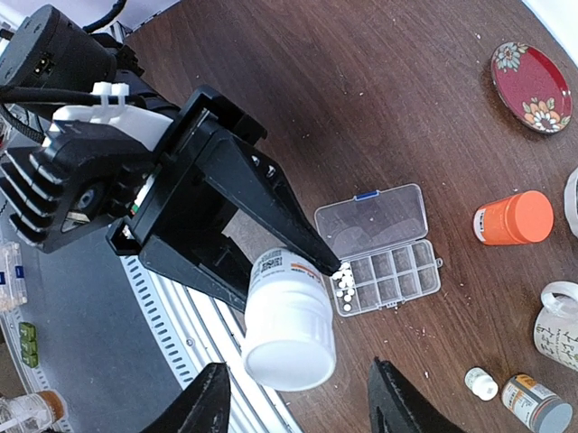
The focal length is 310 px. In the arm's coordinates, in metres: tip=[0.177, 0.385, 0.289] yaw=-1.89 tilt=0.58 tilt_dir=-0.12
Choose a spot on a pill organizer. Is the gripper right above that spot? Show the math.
Pill organizer: pixel (376, 230)
Where the gripper would land: (298, 377)
Error right in the image: about 0.062 m
Error up in the image: about 0.074 m
Image right, in the arm's axes = (cos(yaw), sin(yaw)) = (cos(-1.89), sin(-1.89)) = (-0.314, -0.949)
Image up, in the arm's axes = (-sin(yaw), cos(yaw)) = (0.949, -0.314)
Move = error right * image right + error up * image up = 0.062 * (-0.314, -0.949) + 0.074 * (0.949, -0.314) = (0.051, -0.082) m
Target = tip + move = (0.177, 0.385) + (0.051, -0.082) = (0.228, 0.303) m
Length of the move = sqrt(0.051^2 + (-0.082)^2) = 0.097 m
Lined up (within 0.02 m)? 0.097 >= 0.02, so no
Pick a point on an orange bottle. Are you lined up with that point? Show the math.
Orange bottle: pixel (518, 220)
Where the gripper would land: (298, 377)
Error right in the image: about 0.195 m
Error up in the image: about 0.067 m
Image right, in the arm's axes = (cos(yaw), sin(yaw)) = (cos(-1.89), sin(-1.89)) = (-0.314, -0.949)
Image up, in the arm's axes = (-sin(yaw), cos(yaw)) = (0.949, -0.314)
Move = error right * image right + error up * image up = 0.195 * (-0.314, -0.949) + 0.067 * (0.949, -0.314) = (0.002, -0.206) m
Target = tip + move = (0.177, 0.385) + (0.002, -0.206) = (0.179, 0.179) m
Length of the move = sqrt(0.002^2 + (-0.206)^2) = 0.206 m
Lined up (within 0.02 m)? 0.206 >= 0.02, so no
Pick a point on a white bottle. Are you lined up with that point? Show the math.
White bottle: pixel (480, 382)
Where the gripper would land: (298, 377)
Error right in the image: about 0.192 m
Error up in the image: about -0.124 m
Image right, in the arm's axes = (cos(yaw), sin(yaw)) = (cos(-1.89), sin(-1.89)) = (-0.314, -0.949)
Image up, in the arm's axes = (-sin(yaw), cos(yaw)) = (0.949, -0.314)
Move = error right * image right + error up * image up = 0.192 * (-0.314, -0.949) + (-0.124) * (0.949, -0.314) = (-0.178, -0.143) m
Target = tip + move = (0.177, 0.385) + (-0.178, -0.143) = (-0.001, 0.242) m
Length of the move = sqrt((-0.178)^2 + (-0.143)^2) = 0.228 m
Lined up (within 0.02 m)? 0.228 >= 0.02, so no
